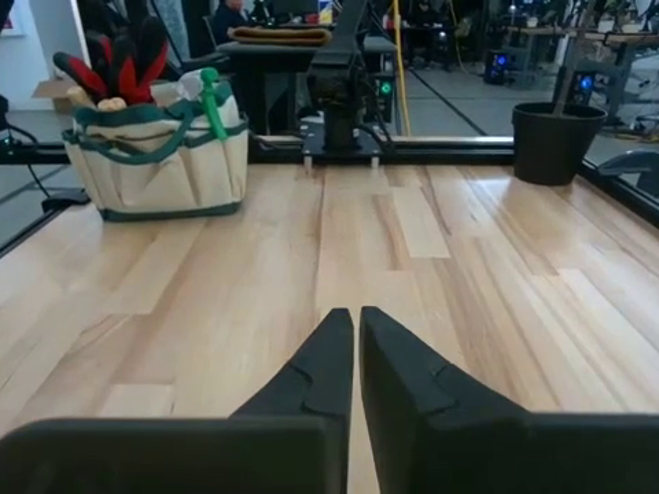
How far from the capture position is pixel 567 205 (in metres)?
0.581

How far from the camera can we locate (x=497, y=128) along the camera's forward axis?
14.504 ft

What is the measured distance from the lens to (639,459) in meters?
0.036

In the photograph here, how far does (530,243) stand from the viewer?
48.5 cm

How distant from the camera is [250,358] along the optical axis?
1.052 ft

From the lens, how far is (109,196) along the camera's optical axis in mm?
506

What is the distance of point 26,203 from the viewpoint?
2708mm

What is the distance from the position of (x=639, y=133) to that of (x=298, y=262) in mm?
4677

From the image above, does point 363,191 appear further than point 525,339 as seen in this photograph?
Yes

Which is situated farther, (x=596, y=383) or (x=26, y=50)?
(x=26, y=50)

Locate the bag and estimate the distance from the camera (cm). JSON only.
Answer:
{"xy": [159, 170], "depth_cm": 48.6}

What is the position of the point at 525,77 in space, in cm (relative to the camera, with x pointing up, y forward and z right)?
(229.7, 611.1, 264.7)

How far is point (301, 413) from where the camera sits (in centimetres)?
5.8

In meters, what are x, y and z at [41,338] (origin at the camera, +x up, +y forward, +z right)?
(-0.072, 0.338, -0.226)

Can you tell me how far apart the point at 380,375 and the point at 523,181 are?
0.649m

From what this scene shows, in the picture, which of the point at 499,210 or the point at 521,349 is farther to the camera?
the point at 499,210

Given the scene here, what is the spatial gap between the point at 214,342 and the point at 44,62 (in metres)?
5.975

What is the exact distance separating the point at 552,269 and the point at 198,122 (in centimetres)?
39.6
